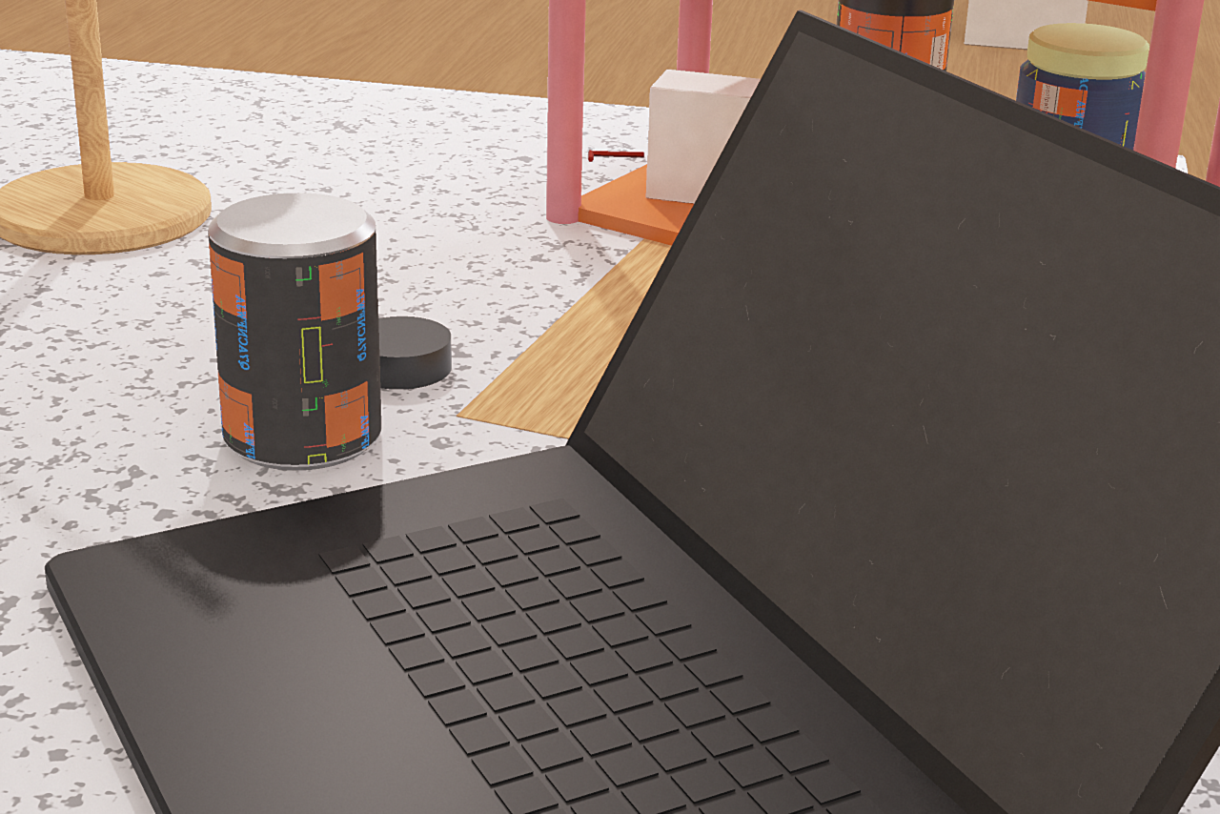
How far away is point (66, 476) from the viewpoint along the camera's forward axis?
33.10 inches

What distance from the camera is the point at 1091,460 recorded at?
62.6cm

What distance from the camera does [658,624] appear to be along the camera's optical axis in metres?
0.72

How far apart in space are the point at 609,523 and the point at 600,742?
0.511 feet

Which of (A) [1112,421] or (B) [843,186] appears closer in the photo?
(A) [1112,421]

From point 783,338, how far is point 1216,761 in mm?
232

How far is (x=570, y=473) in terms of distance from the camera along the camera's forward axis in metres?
0.83

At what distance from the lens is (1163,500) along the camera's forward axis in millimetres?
599

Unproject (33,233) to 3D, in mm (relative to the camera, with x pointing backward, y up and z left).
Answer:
(-1077, 100, 332)

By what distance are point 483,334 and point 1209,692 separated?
511mm

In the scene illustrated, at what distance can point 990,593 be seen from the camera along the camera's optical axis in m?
0.64

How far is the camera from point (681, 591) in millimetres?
744

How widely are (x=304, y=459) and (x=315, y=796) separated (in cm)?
25.1

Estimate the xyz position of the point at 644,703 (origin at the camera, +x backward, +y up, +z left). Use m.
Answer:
(-0.673, -0.107, -0.013)

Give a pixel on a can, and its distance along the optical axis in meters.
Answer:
(296,329), 0.817 meters

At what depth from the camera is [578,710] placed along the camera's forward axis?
0.67 m

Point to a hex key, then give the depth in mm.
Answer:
(614, 154), 1266 mm

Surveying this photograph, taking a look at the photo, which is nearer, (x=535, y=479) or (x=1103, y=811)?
(x=1103, y=811)
